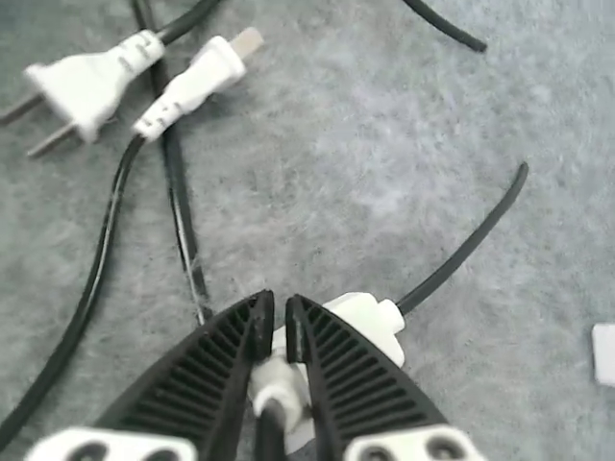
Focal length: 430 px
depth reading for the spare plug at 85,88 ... 4.9 in.
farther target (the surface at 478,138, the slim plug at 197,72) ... The surface at 478,138.
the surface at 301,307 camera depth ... 4.9 in.
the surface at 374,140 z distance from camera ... 7.1 in.
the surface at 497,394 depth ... 7.3 in.
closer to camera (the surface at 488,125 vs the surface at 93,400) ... The surface at 93,400.
